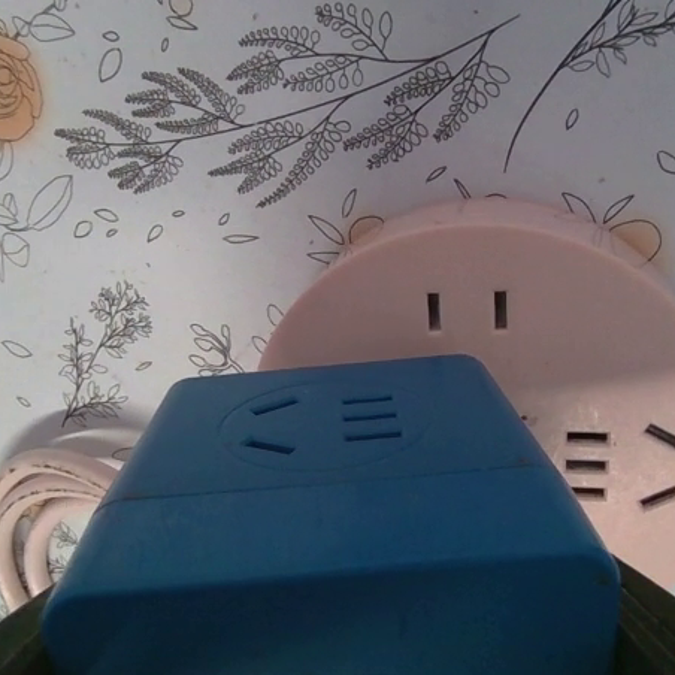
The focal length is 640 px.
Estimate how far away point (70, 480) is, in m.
0.187
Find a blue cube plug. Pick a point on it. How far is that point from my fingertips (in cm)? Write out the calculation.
Where the fingertips would meet: at (354, 592), depth ≈ 9.5 cm
Blue cube plug: at (341, 560), depth ≈ 6.7 cm
Forward = object depth - fingertip depth = 6.7 - 9.5 = -2.8 cm
Right of the fingertips ≈ -0.2 cm
Down from the fingertips ≈ -1.3 cm
Straight-line distance = √(forward² + right² + down²) = √((-2.8)² + (-0.2)² + (-1.3)²) = 3.1 cm
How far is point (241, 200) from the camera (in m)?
0.157
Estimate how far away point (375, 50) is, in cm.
13.7
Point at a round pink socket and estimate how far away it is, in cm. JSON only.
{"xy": [495, 280], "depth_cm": 12.0}
